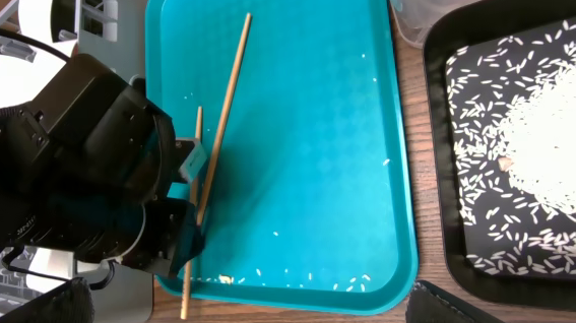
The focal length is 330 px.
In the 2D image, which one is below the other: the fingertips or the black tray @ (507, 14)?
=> the fingertips
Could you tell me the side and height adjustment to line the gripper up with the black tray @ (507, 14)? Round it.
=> 17 centimeters right, 8 centimeters up
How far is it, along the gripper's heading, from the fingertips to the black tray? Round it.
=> 17 centimeters
